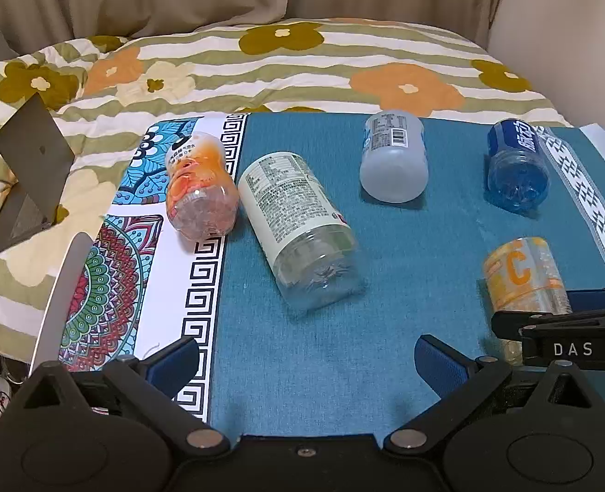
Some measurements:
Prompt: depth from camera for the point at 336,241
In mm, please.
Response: About 223mm.

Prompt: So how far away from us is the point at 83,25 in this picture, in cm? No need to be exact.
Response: About 100cm.

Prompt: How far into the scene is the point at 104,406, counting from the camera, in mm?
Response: About 83mm.

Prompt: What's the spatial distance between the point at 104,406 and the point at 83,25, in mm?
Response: About 1595mm.

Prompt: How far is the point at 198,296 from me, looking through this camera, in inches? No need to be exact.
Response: About 10in.

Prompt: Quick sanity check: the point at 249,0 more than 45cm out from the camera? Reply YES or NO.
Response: YES.

